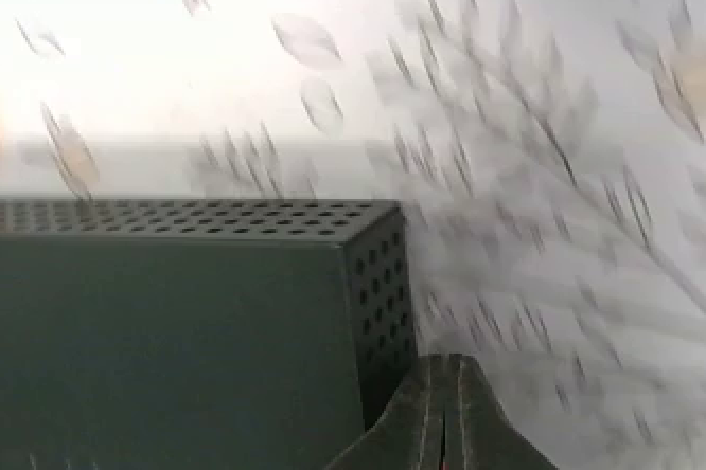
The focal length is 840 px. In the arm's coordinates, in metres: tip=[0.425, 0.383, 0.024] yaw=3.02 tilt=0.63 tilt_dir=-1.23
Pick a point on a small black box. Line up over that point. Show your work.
Small black box: at (117, 354)
Spot straight below the gripper: (453, 366)
Offset right in the image ≈ -0.051 m
Offset up in the image ≈ 0.007 m
Image right, in the arm's axes = (cos(yaw), sin(yaw)) = (cos(3.02), sin(3.02)) = (-0.993, 0.121)
Image up, in the arm's axes = (-sin(yaw), cos(yaw)) = (-0.121, -0.993)
Move = offset right * image right + offset up * image up = -0.051 * (-0.993, 0.121) + 0.007 * (-0.121, -0.993) = (0.050, -0.013) m
Goal = tip + move = (0.425, 0.383) + (0.050, -0.013) = (0.475, 0.370) m
Length of the move = sqrt(0.050^2 + (-0.013)^2) = 0.052 m
Lined up before the move (within 0.02 m)? 0.052 >= 0.02, so no
